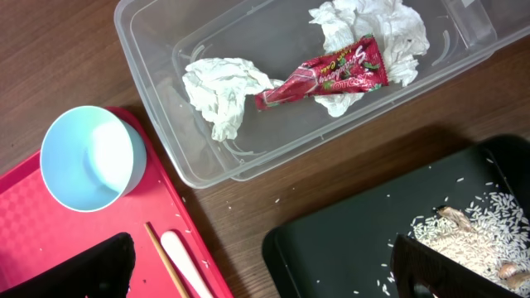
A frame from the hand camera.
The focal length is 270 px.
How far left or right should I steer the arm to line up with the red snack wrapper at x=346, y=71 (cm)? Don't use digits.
Eight centimetres right
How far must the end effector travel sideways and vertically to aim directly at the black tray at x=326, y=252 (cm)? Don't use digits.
Seven centimetres right; sixteen centimetres down
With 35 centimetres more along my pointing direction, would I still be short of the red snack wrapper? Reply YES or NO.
NO
